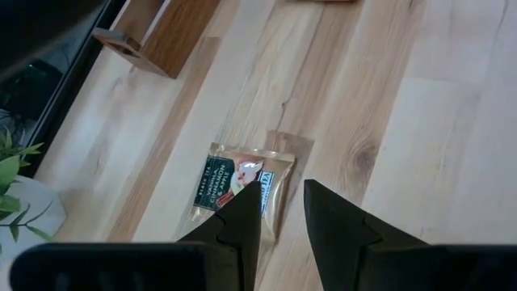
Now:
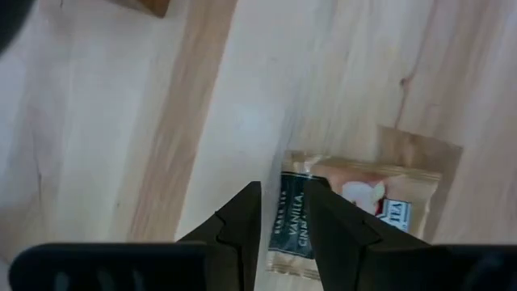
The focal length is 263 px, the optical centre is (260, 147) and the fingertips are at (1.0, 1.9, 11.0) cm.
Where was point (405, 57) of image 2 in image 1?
[285, 91]
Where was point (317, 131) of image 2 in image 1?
[234, 133]
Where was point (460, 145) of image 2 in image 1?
[312, 140]
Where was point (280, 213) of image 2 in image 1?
[204, 181]
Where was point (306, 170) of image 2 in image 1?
[220, 154]
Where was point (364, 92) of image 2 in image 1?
[262, 111]
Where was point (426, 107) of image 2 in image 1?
[295, 117]
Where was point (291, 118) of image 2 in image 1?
[223, 126]
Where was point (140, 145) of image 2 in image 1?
[148, 144]
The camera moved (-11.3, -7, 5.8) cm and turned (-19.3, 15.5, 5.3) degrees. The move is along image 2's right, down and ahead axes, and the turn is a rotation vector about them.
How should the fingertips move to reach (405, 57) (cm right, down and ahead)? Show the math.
In image 1: (285, 91)
Lens distortion: small
Without the rotation = (285, 91) rotated by (19.3, -15.5, -5.3) degrees = (200, -14)
Shift in x = 200 − 405 = -205 px
Pixels from centre = 200 − 260 = -60 px
Depth = (focal length × move right − pixels from centre × move ahead) ÷ shift = (263 × (-11.3) − (-60) × 5.8) ÷ (-205) = (-2971.9 − (-348)) ÷ (-205) = -2623.9 ÷ (-205) = 12.8 cm
Right of the camera = (x − centre x) × depth ÷ focal length = (405 − 260) × 12.8 ÷ 263 = 7.1 cm
Down from the camera = (y − centre y) × depth ÷ focal length = (57 − 147) × 12.8 ÷ 263 = -4.4 cm
Offset = (right, down, depth) − fingertips = (7.1, -4.4, 12.8) − (1.0, 1.9, 11.0) = (6.1, -6.3, 1.8) cm
Between the fingers? no
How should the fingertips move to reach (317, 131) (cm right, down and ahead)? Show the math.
In image 1: (234, 133)
Lens distortion: small
Without the rotation = (234, 133) rotated by (19.3, -15.5, -5.3) degrees = (146, 41)
Shift in x = 146 − 317 = -171 px
Pixels from centre = 146 − 260 = -114 px
Depth = (focal length × move right − pixels from centre × move ahead) ÷ shift = (263 × (-11.3) − (-114) × 5.8) ÷ (-171) = (-2971.9 − (-661.2)) ÷ (-171) = -2310.7 ÷ (-171) = 13.5 cm
Right of the camera = (x − centre x) × depth ÷ focal length = (317 − 260) × 13.5 ÷ 263 = 2.9 cm
Down from the camera = (y − centre y) × depth ÷ focal length = (131 − 147) × 13.5 ÷ 263 = -0.8 cm
Offset = (right, down, depth) − fingertips = (2.9, -0.8, 13.5) − (1.0, 1.9, 11.0) = (1.9, -2.7, 2.5) cm
Between the fingers? no
